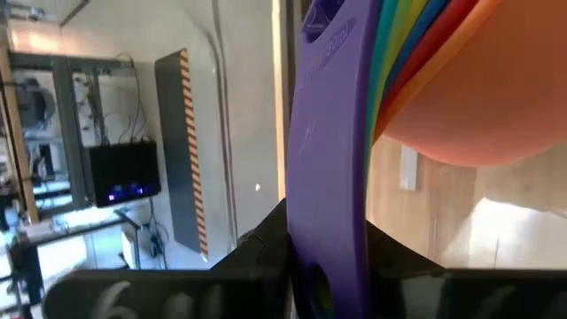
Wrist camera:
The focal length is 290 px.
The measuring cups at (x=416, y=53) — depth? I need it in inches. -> About 2.7 inches
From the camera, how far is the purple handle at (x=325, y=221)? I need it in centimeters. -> About 6.4 centimeters
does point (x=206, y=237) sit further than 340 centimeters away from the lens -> No
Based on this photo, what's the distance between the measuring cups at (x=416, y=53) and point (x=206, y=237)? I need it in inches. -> About 87.3 inches
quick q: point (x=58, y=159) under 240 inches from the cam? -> Yes
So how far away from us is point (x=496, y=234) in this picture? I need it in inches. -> About 5.5 inches
